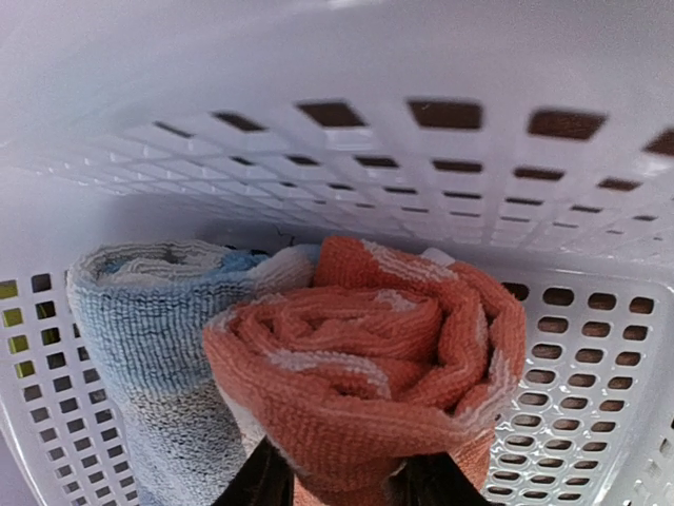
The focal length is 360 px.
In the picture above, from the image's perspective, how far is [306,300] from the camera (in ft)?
0.291

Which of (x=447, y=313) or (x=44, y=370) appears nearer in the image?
(x=447, y=313)

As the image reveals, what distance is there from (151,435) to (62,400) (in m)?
0.138

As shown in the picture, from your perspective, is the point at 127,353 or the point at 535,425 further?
the point at 535,425

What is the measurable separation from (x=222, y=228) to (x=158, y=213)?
3.7 centimetres

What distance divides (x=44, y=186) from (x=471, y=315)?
169 mm

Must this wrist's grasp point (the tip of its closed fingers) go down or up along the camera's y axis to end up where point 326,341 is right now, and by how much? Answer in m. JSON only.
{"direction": "up", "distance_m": 0.035}

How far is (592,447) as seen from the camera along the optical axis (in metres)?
0.102

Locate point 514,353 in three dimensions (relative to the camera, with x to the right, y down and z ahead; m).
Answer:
(0.041, 0.025, 0.077)

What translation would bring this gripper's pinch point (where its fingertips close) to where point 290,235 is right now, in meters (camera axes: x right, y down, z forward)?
(-0.021, -0.060, 0.039)

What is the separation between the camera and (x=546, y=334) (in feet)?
0.348

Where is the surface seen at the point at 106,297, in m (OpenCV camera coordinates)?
(-0.061, 0.012, 0.078)

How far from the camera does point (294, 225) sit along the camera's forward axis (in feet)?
0.419

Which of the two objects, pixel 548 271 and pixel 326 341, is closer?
pixel 326 341

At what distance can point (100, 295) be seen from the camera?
0.078 m

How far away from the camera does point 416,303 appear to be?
86mm

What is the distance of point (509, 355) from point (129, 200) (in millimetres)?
162

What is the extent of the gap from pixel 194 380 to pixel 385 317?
0.054 meters

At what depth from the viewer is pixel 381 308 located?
0.278 feet

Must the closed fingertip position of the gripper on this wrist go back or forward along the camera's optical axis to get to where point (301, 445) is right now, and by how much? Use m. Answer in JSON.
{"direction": "back", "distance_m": 0.028}

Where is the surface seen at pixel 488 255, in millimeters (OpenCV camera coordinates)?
(48, 2, 111)

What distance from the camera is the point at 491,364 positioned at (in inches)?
3.01

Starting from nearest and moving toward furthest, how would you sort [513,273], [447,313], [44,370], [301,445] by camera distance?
1. [301,445]
2. [447,313]
3. [513,273]
4. [44,370]

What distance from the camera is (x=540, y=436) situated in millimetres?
111

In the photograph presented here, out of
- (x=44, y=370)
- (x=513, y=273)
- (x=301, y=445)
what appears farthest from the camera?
(x=44, y=370)

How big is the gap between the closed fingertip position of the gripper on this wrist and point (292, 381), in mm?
39
